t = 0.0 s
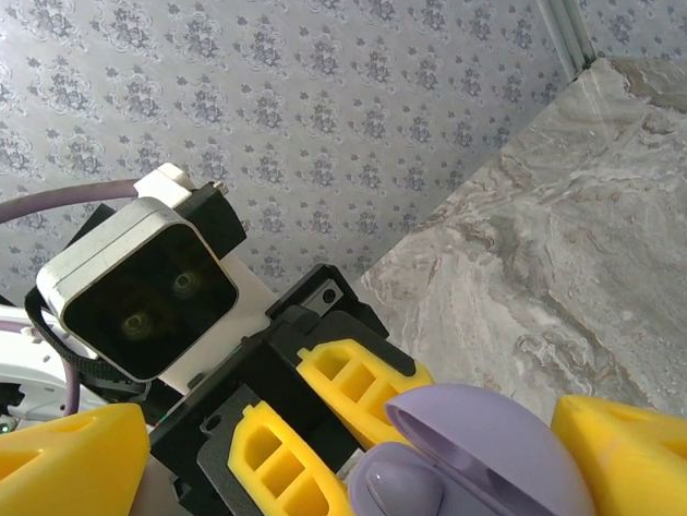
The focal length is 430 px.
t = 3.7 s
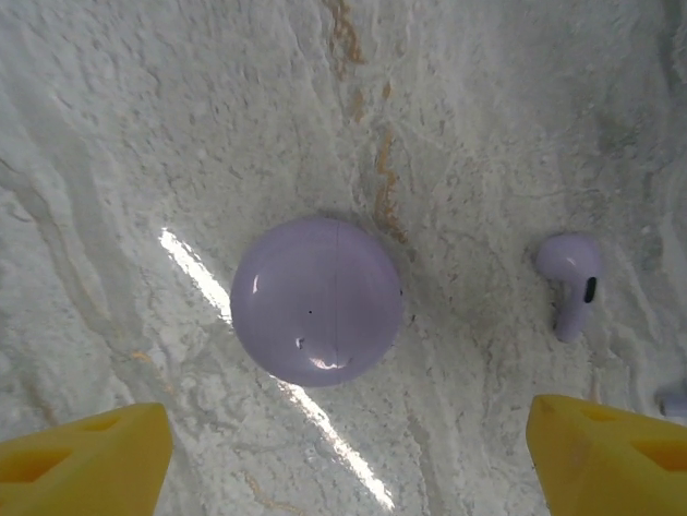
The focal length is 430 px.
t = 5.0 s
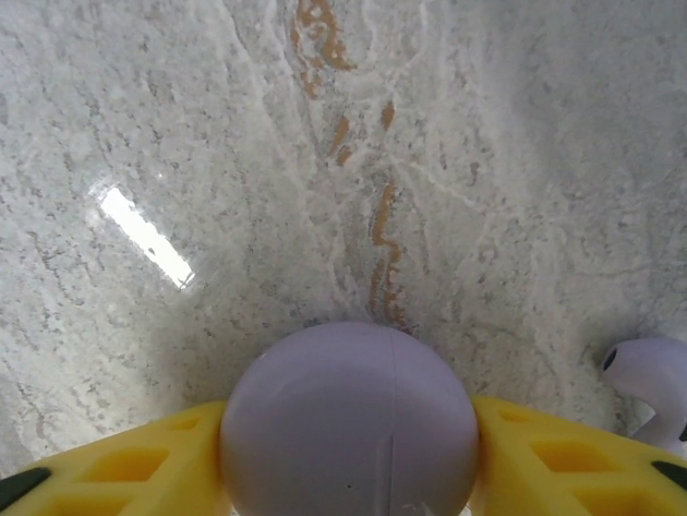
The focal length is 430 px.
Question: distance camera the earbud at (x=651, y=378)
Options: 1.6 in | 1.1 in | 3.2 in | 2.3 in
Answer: 3.2 in

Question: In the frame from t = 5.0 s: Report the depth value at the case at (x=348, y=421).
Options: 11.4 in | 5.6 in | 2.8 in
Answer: 2.8 in

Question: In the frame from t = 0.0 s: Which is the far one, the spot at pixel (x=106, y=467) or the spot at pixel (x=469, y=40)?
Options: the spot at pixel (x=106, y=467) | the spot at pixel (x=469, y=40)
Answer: the spot at pixel (x=469, y=40)

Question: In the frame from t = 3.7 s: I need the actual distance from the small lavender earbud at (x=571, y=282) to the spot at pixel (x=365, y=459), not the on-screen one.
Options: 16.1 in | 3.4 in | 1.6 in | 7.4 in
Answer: 3.4 in

